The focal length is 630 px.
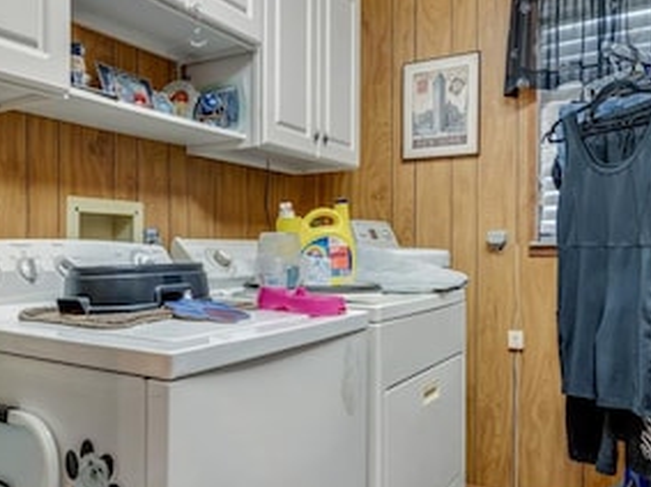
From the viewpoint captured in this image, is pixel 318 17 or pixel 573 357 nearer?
pixel 573 357

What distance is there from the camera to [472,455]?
2865mm

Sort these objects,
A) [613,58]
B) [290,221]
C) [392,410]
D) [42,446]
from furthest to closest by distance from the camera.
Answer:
[613,58] > [290,221] > [392,410] > [42,446]

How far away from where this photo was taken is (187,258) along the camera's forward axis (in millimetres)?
1969

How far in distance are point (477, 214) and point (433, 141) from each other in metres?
0.39

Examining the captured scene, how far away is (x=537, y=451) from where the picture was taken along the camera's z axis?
2740 mm

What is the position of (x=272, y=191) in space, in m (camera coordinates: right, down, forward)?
(-0.27, -0.24, 2.96)

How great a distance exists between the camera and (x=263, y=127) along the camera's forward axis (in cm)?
216

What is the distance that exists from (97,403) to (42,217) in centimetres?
95

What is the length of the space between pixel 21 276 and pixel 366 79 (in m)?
2.16

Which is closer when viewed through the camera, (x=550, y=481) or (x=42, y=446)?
(x=42, y=446)

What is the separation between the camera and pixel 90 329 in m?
1.09

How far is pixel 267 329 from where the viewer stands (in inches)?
45.6

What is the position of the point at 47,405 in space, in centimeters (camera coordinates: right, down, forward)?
(-49, 28, 101)

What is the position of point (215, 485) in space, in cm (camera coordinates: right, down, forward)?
(-19, 40, 100)

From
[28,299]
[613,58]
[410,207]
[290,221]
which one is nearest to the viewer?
[28,299]

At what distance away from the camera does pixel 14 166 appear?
165 cm

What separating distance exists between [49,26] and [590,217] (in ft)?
5.55

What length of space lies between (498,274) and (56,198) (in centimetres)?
186

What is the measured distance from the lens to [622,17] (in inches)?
103

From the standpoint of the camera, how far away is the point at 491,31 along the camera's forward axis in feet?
9.40

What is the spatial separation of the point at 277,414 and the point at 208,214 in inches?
55.6

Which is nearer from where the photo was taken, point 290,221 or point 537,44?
point 290,221
